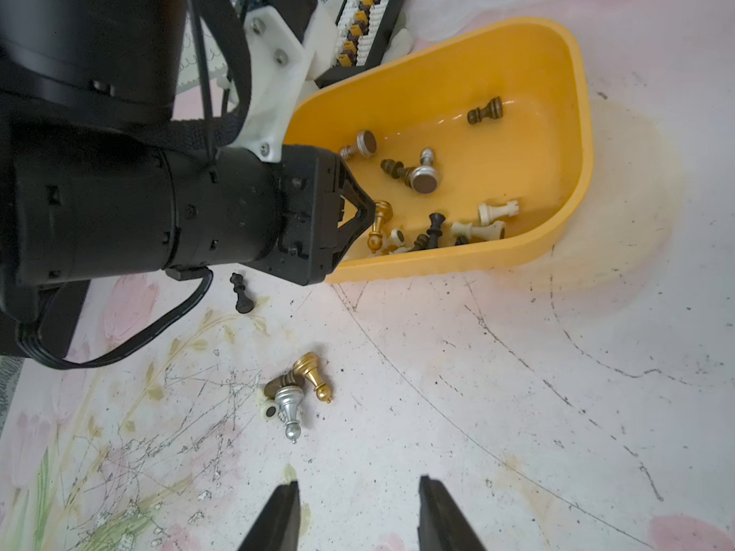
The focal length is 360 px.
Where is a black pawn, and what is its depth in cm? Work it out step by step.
Position in the image: (243, 306)
Opposite edges: (238, 273), (246, 313)
Apparent size = √((246 − 238)² + (313 − 273)²) = 41 px
Actual size ≈ 4.6 cm
Distance from the camera = focal length × actual size ÷ apparent size = 360 × 4.6 ÷ 41 = 40.4 cm
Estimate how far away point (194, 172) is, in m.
0.153
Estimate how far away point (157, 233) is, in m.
0.142
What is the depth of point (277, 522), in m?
0.077
